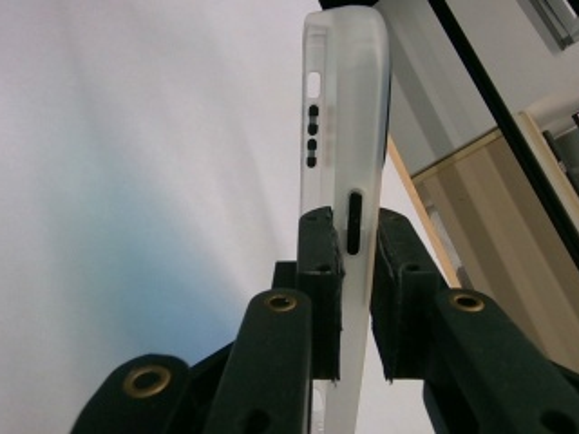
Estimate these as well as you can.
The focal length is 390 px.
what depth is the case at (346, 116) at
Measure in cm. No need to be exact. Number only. 8
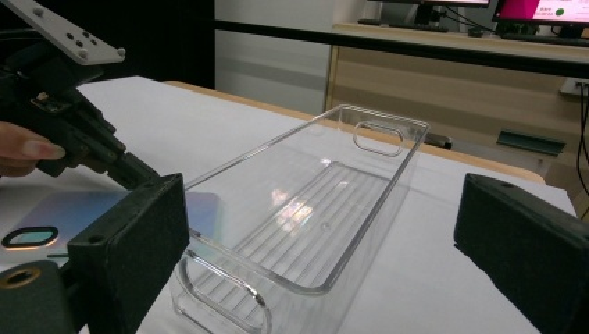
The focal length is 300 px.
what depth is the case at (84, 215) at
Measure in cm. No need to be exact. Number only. 25
